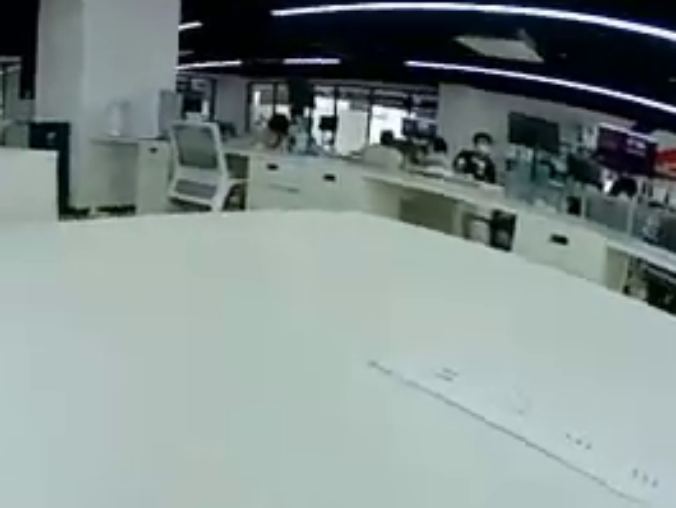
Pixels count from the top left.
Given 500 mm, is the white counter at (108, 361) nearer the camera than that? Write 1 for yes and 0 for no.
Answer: 1
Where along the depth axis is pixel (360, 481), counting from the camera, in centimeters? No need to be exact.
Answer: Close to 19 cm.
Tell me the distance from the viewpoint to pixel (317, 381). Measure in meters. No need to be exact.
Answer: Around 0.27 m.
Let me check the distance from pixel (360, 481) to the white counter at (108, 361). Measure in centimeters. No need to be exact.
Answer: Around 14 cm, point to point.
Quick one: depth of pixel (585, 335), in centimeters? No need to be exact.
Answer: Pixel (585, 335) sits about 48 cm away.
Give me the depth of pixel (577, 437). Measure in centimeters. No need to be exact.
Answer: 26 cm or so.
